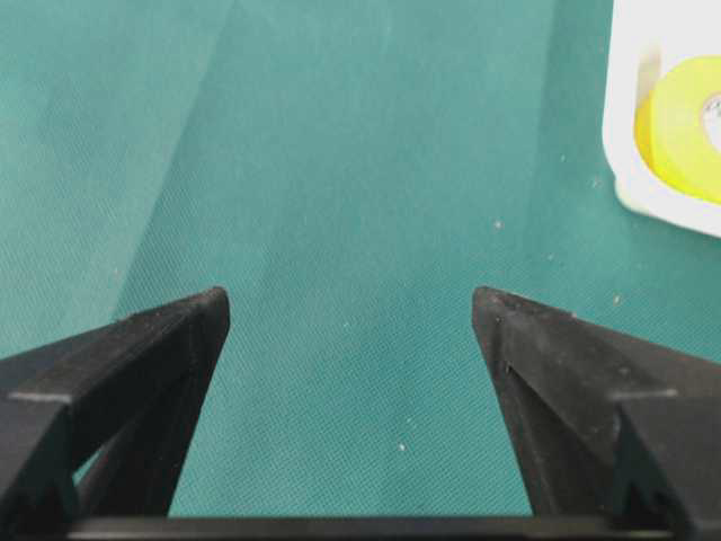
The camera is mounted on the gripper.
camera range to the point at 76,220 ... 26 cm
estimated 3D distance, the point at 631,471 to the point at 76,220 ... 22 cm
depth reading for the point at 174,74 ... 29 cm
the point at 266,142 depth ... 28 cm
depth order the point at 631,471 vs the point at 714,124 - farther ... the point at 714,124
